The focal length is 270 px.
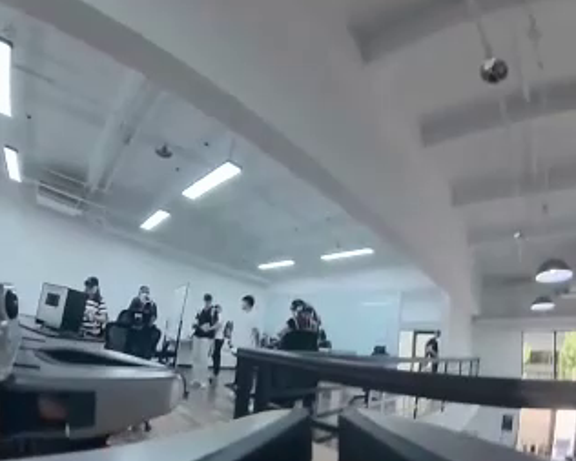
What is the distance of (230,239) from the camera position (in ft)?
21.792

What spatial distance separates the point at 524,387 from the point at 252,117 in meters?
1.635

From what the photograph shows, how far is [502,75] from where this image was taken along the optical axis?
56.95 inches

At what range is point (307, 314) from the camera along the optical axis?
337.2 cm

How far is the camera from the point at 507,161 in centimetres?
317.1

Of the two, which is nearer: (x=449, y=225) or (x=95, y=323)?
(x=95, y=323)

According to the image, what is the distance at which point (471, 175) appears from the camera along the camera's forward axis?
3.684m

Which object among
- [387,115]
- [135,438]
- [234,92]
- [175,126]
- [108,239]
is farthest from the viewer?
[108,239]

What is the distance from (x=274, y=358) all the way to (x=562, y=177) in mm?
4577

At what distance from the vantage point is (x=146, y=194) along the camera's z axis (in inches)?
223.99

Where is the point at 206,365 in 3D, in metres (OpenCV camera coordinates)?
(-1.580, 2.473, 4.706)

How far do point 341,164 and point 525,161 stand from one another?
10.305ft

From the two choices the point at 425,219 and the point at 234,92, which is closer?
the point at 234,92

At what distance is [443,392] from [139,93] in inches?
152.14

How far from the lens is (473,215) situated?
4.261 metres

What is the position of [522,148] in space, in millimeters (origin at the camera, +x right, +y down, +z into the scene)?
(3028, -1217, 2881)

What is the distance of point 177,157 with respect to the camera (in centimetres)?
445.0

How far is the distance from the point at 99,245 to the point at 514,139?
7.489 metres

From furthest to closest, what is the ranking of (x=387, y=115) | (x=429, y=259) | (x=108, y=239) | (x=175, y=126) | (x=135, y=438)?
(x=108, y=239)
(x=175, y=126)
(x=429, y=259)
(x=387, y=115)
(x=135, y=438)

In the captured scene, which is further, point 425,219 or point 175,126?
point 175,126

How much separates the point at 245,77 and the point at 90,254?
18.399ft

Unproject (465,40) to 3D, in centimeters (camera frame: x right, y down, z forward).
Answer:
(155.7, -183.4, 203.9)

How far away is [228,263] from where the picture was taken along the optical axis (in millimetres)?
6504
